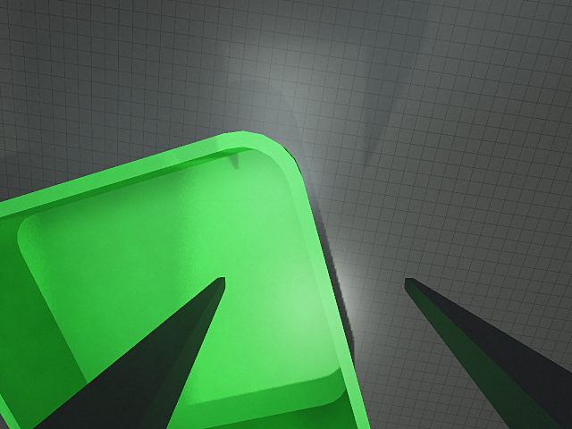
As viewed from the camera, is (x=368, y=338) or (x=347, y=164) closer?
(x=347, y=164)

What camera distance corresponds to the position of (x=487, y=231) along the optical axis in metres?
0.169

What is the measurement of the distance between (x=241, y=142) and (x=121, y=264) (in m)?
0.128

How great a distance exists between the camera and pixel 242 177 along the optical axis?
0.541 ft

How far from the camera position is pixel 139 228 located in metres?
0.174

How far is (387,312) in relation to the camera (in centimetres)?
18.3

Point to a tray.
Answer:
[158,262]

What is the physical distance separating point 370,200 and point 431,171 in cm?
4.0

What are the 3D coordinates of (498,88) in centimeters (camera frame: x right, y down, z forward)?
(11.9, -7.1, 15.1)

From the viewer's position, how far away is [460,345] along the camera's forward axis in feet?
0.235

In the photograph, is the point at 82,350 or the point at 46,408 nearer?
the point at 46,408

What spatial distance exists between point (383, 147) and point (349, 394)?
13.8 centimetres

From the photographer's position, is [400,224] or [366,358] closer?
[400,224]

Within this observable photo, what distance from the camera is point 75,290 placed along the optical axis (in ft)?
0.610

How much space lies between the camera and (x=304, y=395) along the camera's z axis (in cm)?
19.7

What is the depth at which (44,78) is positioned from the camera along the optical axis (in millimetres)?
160

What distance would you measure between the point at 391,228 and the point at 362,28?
0.116m

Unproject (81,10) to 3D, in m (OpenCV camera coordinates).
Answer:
(-0.115, -0.115, 0.151)
